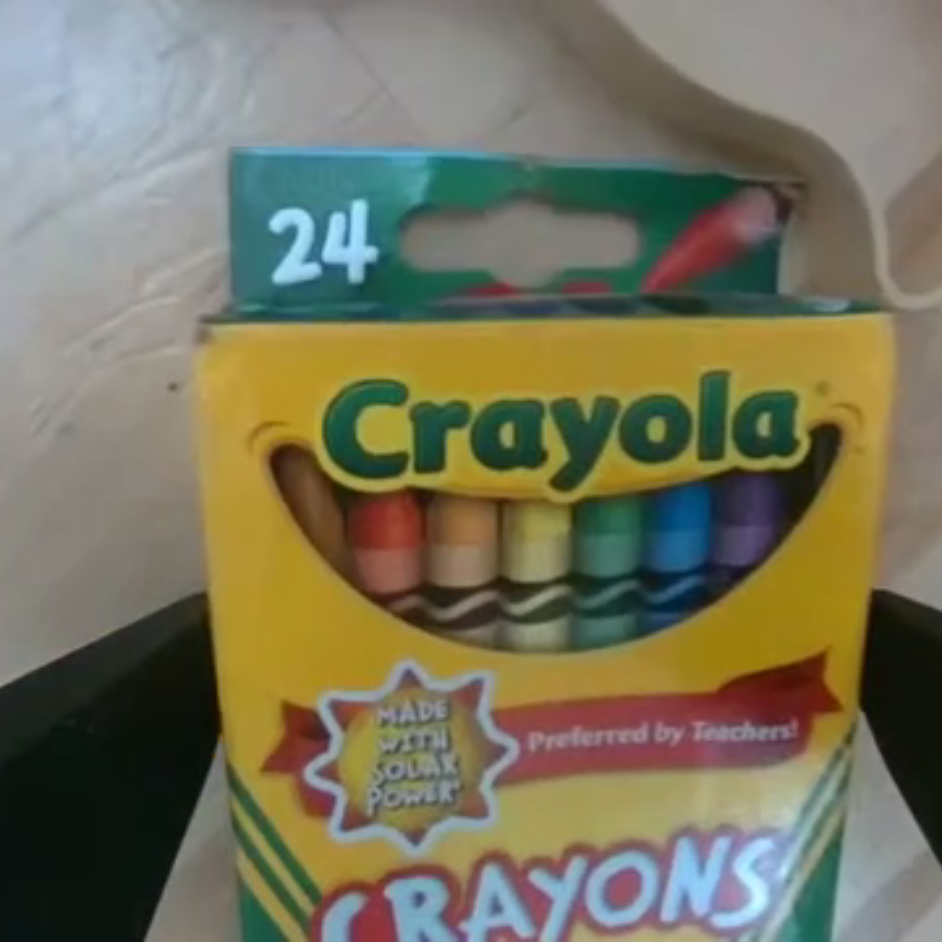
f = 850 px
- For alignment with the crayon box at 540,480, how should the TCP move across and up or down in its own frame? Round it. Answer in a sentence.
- Adjust 0.00 metres to the left and 0.03 metres up.
